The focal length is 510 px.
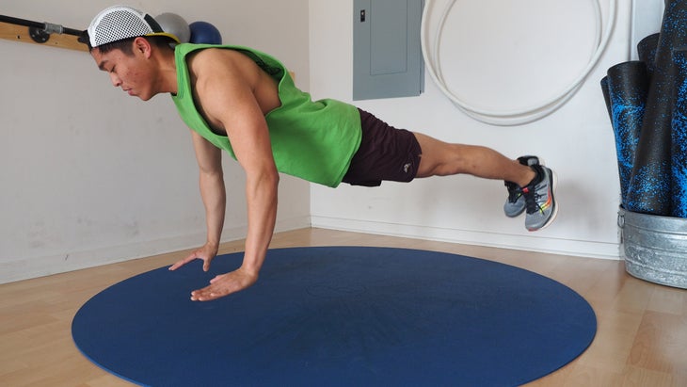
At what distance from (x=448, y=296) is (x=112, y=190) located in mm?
1937

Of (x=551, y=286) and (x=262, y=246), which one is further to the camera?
(x=551, y=286)

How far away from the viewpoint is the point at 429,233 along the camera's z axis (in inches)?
138

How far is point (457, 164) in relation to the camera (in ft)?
7.06

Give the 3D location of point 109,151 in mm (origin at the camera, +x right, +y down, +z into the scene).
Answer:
(-1283, -232, 2824)

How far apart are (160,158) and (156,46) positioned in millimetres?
1482

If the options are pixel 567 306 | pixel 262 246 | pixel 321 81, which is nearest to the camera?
pixel 262 246

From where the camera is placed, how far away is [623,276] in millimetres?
2471

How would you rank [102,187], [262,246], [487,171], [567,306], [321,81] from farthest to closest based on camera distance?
[321,81], [102,187], [487,171], [567,306], [262,246]

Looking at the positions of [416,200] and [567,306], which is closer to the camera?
[567,306]

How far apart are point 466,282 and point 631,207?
0.92m

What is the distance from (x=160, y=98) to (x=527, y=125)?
2.21 m

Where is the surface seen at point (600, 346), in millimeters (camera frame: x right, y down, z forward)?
(770, 459, 1540)

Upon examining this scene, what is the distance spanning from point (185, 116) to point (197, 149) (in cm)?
33

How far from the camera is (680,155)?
2203mm

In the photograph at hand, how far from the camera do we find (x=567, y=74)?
2938 mm

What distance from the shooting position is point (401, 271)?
2359mm

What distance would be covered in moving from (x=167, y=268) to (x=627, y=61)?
2.53 metres

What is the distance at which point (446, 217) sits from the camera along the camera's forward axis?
136 inches

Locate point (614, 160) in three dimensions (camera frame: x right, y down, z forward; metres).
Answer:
(1.49, -0.18, 2.84)

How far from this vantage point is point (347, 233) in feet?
12.5

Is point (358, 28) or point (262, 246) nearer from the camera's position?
point (262, 246)

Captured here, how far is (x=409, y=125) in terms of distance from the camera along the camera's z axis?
11.8ft
